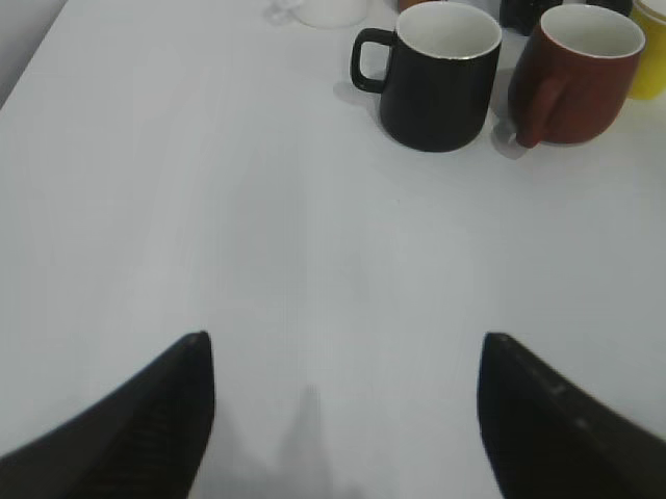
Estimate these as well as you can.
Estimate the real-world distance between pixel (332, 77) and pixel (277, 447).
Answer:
about 339mm
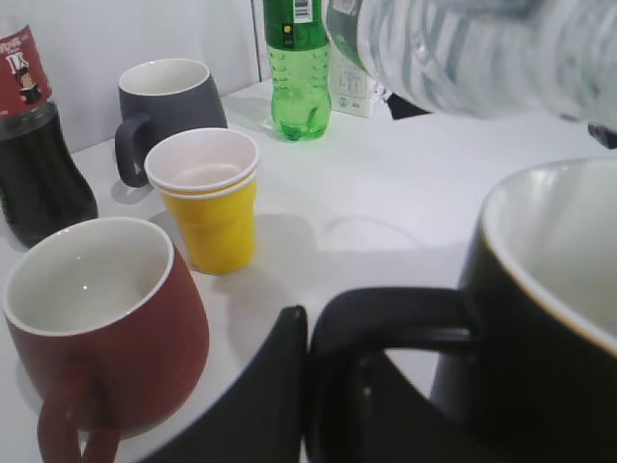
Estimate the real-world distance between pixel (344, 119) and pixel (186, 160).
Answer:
about 240mm
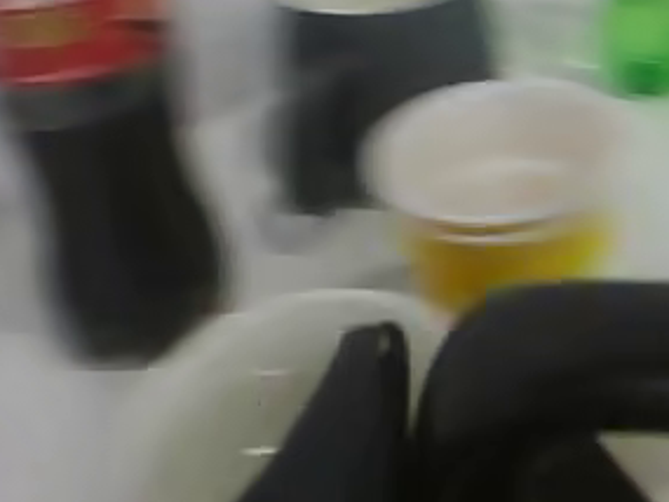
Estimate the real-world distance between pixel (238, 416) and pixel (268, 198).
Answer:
about 202mm
